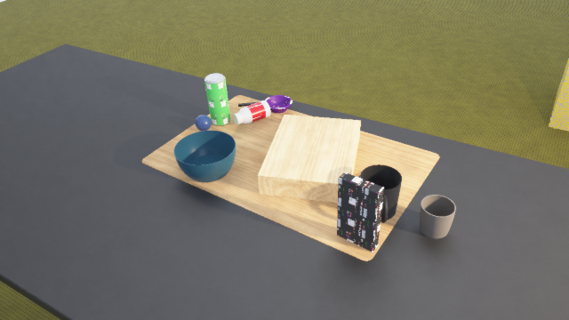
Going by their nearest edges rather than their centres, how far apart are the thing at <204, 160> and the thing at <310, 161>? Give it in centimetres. 7.2cm
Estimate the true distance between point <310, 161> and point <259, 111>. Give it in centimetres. 28.6cm
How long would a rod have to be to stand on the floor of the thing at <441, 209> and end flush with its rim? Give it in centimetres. 5.6cm
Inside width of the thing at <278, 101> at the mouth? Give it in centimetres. 6.9cm
